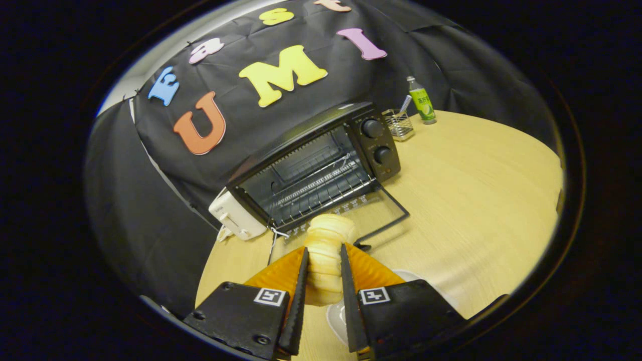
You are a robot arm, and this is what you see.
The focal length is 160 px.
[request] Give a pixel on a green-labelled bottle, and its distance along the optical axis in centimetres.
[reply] x=421, y=102, 40.4 centimetres
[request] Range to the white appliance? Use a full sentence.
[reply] The image puts the white appliance at a depth of 35.4 centimetres.
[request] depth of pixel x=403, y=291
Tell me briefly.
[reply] Looking through the camera, pixel x=403, y=291 is about 5.4 centimetres away.
